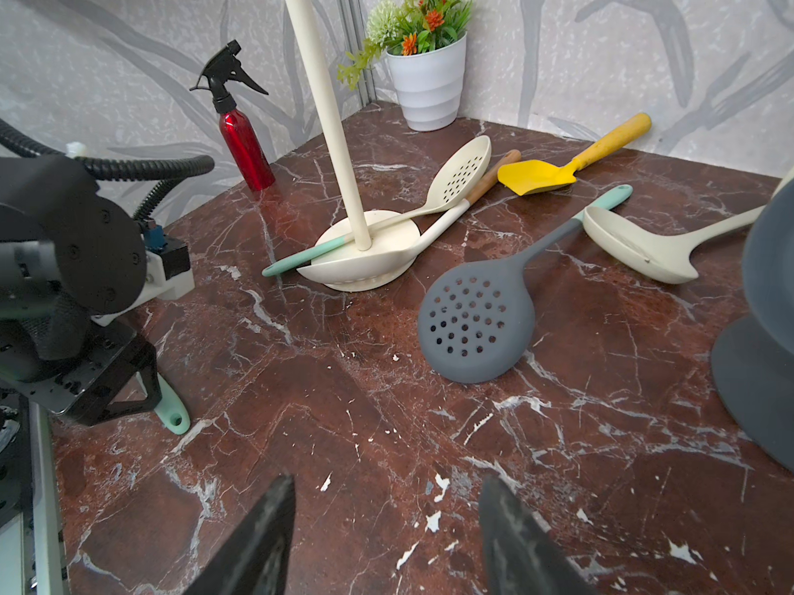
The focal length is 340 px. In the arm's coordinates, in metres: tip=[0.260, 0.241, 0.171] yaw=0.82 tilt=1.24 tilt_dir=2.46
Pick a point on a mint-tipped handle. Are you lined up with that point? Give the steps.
Mint-tipped handle: at (317, 249)
Spot straight below the gripper: (437, 577)
Offset right in the picture ≈ -0.118 m
Offset up in the picture ≈ 0.304 m
Picture right, in the arm's axes = (cos(yaw), sin(yaw)) = (cos(0.82), sin(0.82)) = (0.682, 0.731)
Picture up, in the arm's axes = (-sin(yaw), cos(yaw)) = (-0.731, 0.682)
Move = offset right * picture right + offset up * picture up = -0.118 * (0.682, 0.731) + 0.304 * (-0.731, 0.682) = (-0.303, 0.121) m
Goal = tip + move = (0.260, 0.241) + (-0.303, 0.121) = (-0.043, 0.362) m
Distance to move = sqrt((-0.303)^2 + 0.121^2) = 0.326 m
Lined up (within 0.02 m)? 0.326 >= 0.02, so no
